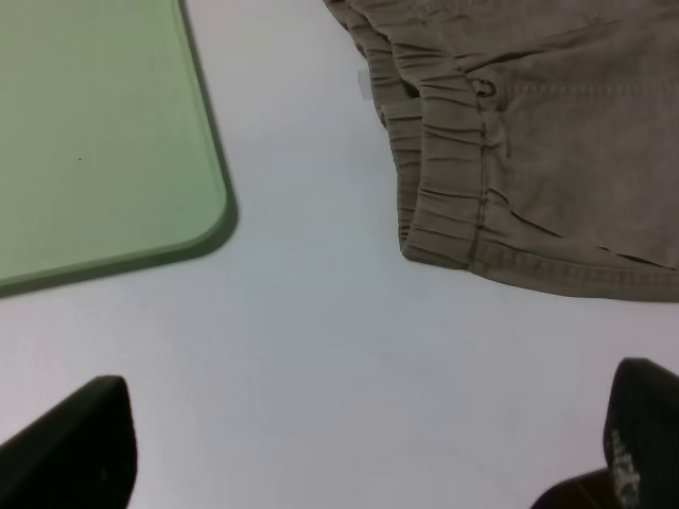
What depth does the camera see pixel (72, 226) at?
39.4 cm.
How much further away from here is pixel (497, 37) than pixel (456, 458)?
14.2 cm.
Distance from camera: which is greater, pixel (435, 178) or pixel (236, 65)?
Pixel (236, 65).
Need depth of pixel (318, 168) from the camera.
43.5 cm.
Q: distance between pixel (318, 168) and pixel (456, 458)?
20.4 cm.
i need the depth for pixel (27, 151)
41.9 cm.
